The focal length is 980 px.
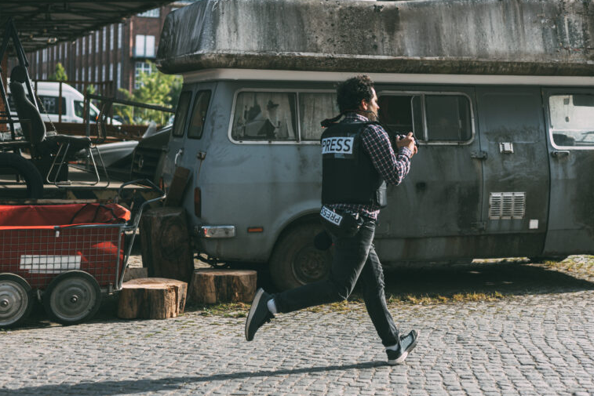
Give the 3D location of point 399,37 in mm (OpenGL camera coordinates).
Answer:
(950, 1498, -9109)

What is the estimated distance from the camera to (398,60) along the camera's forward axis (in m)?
9.06

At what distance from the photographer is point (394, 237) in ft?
30.3

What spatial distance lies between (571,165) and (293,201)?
2882mm

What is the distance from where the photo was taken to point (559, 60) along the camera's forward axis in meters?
9.46

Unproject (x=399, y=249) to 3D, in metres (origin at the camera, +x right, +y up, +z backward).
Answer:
(0.97, -0.49, -9.27)

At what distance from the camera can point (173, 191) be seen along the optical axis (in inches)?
361

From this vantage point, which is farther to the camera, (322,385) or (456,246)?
(456,246)

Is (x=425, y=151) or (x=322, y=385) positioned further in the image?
(x=425, y=151)

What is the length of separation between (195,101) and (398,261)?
2483 millimetres

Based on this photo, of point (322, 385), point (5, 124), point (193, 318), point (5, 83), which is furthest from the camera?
point (5, 83)

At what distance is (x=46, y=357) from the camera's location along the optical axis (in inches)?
263

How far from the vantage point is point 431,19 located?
9214 mm

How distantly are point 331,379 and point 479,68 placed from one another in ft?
13.9

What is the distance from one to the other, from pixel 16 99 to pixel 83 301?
4610 mm

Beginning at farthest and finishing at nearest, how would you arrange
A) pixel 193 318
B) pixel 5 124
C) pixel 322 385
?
pixel 5 124, pixel 193 318, pixel 322 385

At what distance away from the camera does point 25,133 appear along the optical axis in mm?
12057

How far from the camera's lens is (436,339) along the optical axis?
7.35 meters

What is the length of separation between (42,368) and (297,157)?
340cm

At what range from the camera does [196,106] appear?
30.9 feet

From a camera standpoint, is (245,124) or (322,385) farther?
(245,124)

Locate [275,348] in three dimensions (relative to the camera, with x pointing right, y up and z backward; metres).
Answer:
(-0.15, -1.08, -7.06)

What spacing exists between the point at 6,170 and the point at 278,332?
4559 mm
